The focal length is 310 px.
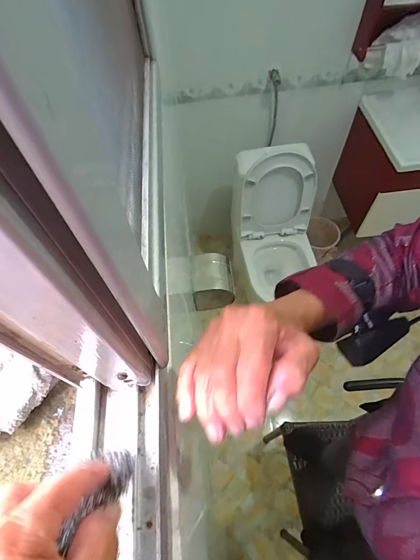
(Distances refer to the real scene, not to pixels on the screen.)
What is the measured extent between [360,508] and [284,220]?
4.803 ft

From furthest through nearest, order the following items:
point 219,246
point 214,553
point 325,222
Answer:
point 219,246 → point 325,222 → point 214,553

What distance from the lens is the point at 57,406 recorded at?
263 millimetres

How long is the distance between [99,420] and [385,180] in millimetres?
1580

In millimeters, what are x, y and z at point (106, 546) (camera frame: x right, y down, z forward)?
(-47, 121, 130)

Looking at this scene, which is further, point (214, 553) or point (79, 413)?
point (214, 553)

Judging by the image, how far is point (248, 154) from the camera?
4.809ft

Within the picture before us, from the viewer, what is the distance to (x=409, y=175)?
1.389 meters

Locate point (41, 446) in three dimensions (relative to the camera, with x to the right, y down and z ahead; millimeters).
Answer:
(-142, 141, 247)

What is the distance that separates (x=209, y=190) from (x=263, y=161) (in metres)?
0.615

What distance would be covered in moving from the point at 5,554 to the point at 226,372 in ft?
0.449

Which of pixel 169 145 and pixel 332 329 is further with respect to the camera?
pixel 169 145

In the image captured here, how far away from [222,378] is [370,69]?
187.4 cm

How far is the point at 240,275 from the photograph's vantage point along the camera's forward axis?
7.008ft

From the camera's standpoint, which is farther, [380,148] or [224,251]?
[224,251]

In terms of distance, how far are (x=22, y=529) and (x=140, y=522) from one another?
4.57 inches

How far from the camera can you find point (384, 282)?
315mm

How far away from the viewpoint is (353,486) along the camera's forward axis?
0.283 m

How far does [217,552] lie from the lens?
3.988ft

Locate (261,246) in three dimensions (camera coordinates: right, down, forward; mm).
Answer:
(280, -179, 1705)

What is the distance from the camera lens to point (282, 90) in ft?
5.197

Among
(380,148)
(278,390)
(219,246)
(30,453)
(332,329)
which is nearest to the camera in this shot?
(278,390)

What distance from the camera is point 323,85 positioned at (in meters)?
1.569
